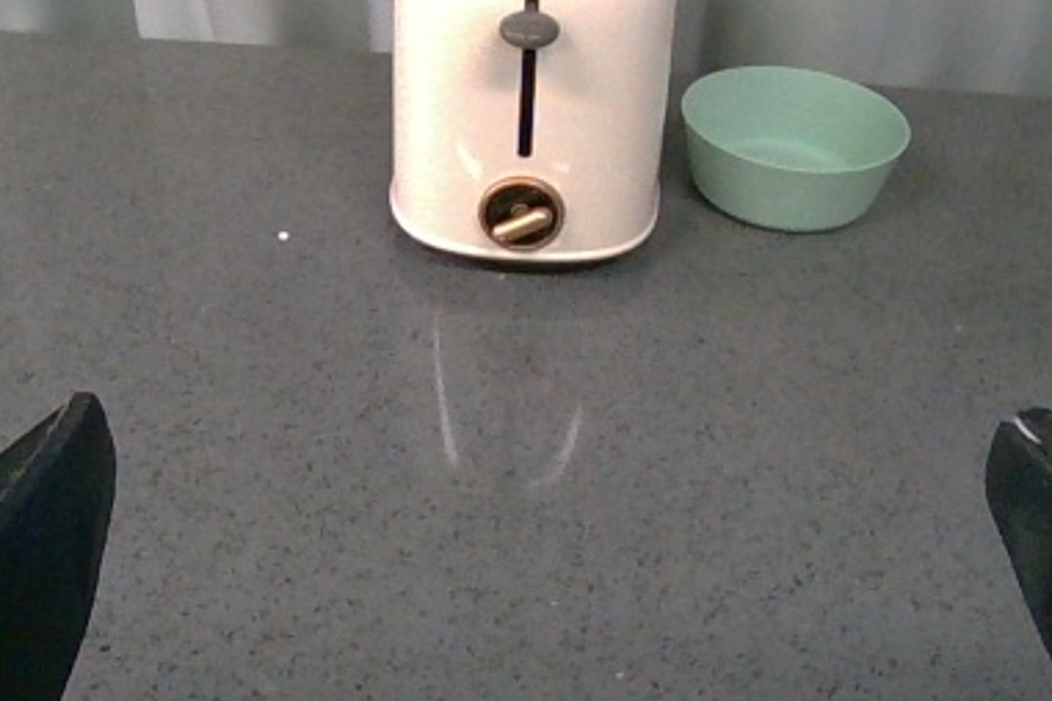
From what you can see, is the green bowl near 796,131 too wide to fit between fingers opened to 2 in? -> yes
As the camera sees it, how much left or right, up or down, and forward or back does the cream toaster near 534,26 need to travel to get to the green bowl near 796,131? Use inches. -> right by 6.7 in; down by 1.1 in; forward by 7.8 in
